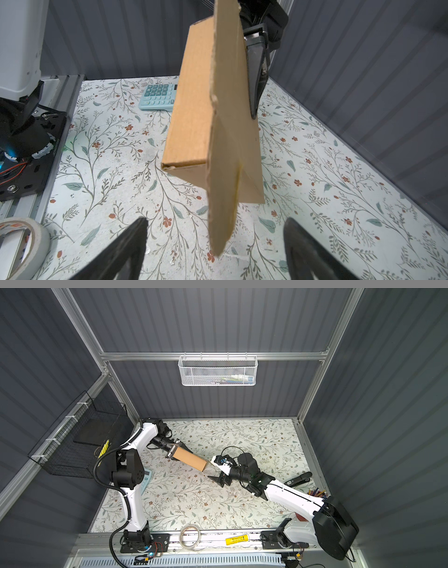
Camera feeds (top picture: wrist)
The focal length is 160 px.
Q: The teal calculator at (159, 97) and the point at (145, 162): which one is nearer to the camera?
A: point at (145, 162)
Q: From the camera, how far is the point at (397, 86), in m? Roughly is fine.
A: 0.38
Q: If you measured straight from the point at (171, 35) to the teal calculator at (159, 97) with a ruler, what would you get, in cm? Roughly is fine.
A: 24
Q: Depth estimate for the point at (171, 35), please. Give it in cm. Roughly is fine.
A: 56
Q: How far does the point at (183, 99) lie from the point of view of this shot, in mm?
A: 108
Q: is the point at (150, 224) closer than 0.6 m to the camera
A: yes
